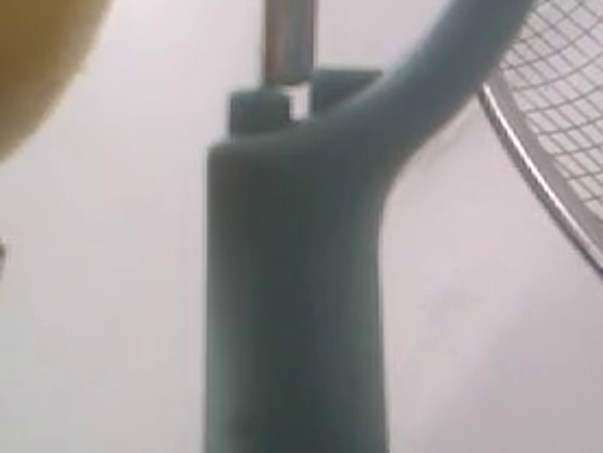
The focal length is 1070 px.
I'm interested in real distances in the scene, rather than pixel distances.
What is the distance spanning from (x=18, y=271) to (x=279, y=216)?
12.55 inches

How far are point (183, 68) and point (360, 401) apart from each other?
0.287 meters

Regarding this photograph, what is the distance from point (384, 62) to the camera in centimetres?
32.7

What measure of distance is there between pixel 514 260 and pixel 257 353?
19.3 cm

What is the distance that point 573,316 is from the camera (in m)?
0.273

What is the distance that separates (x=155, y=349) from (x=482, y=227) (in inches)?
4.73

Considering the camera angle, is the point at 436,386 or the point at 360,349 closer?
the point at 360,349

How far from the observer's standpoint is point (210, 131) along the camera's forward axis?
363 mm

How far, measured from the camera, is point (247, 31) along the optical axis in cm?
36.5

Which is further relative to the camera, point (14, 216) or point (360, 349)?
point (14, 216)

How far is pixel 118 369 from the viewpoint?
14.17 inches

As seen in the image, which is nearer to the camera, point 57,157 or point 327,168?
point 327,168

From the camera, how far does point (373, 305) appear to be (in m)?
0.108

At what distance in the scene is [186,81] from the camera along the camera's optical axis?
1.234 feet

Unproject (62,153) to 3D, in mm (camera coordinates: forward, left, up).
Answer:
(407, 91, 28)

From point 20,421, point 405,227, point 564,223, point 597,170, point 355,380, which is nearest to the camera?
point 355,380

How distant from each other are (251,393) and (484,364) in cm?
18.8

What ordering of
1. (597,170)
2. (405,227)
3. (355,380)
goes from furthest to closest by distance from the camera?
(405,227), (597,170), (355,380)

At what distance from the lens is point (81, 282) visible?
1.254 ft

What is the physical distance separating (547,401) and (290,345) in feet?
0.597

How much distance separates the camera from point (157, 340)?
35.2cm

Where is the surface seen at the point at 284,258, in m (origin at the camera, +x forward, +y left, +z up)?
(0.104, 0.002, -0.003)

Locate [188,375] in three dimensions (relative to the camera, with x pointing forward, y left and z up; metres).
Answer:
(0.340, 0.036, -0.048)
